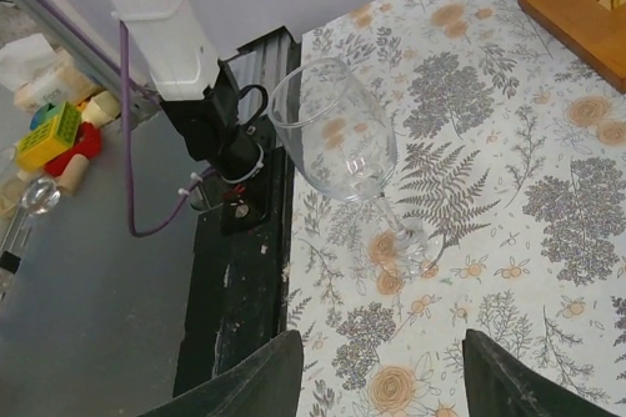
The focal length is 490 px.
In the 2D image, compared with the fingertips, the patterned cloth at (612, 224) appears higher.
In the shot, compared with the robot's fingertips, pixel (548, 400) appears lower.
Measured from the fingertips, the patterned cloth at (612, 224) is 33.0 cm away.
